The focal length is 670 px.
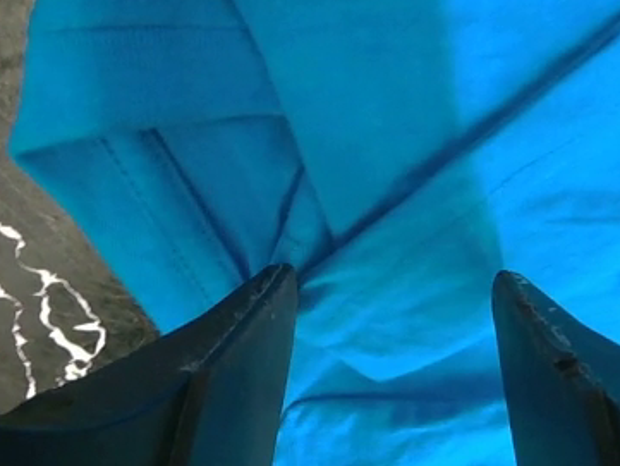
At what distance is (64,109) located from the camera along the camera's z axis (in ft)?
0.395

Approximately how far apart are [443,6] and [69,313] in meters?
0.108

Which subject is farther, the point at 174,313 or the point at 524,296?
the point at 174,313

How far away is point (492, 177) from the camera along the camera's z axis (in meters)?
0.137

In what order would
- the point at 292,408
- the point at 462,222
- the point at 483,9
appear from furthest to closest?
1. the point at 292,408
2. the point at 462,222
3. the point at 483,9

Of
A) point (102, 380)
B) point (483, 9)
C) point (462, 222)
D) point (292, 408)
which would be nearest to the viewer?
point (102, 380)

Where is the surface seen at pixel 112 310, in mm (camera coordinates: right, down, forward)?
(-45, 18, 163)

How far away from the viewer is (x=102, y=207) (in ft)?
0.454

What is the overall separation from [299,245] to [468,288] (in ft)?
0.131

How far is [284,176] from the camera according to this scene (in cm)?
14.2

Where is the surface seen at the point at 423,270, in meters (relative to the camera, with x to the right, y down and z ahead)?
(0.026, 0.008, 0.150)

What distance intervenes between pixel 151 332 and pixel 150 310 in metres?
0.013

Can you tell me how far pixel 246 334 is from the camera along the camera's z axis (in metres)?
0.108

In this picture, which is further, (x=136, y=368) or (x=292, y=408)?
(x=292, y=408)

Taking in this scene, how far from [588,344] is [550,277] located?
0.059 m

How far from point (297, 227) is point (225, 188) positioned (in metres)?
0.018

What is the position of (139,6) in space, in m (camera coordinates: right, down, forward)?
(-0.029, -0.039, 0.117)

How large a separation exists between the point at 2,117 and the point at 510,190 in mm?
102

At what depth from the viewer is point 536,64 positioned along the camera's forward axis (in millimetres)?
127

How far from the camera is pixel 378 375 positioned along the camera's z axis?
167mm

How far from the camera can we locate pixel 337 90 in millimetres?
128

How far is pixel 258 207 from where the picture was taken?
0.145 metres

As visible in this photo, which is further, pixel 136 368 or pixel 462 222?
pixel 462 222
